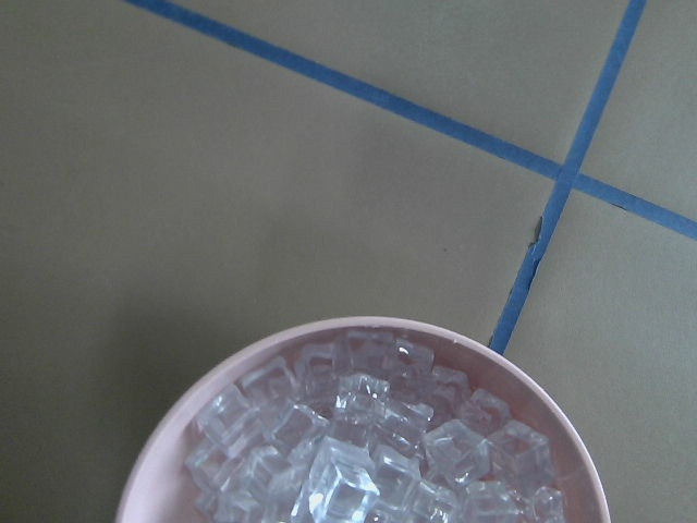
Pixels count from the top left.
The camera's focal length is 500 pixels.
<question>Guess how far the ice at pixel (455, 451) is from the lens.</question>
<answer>About 23.9 centimetres from the camera.</answer>
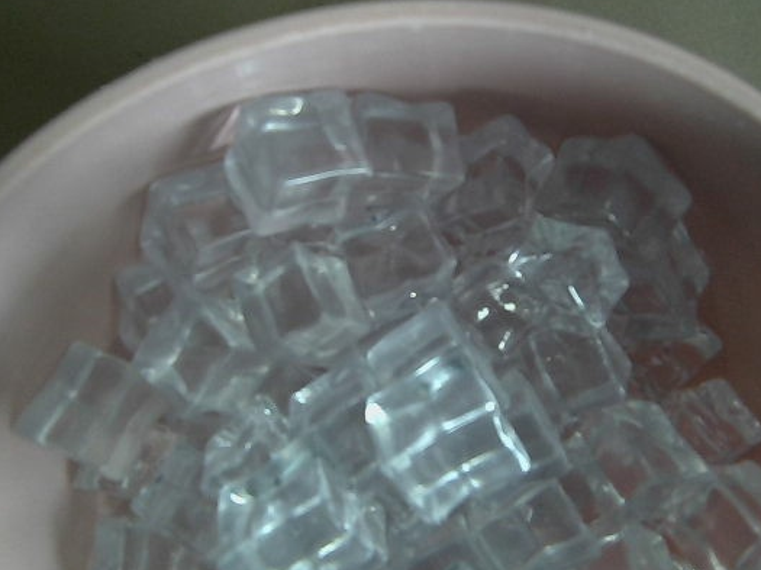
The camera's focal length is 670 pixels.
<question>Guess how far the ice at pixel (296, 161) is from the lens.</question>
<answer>About 13.2 centimetres from the camera.</answer>
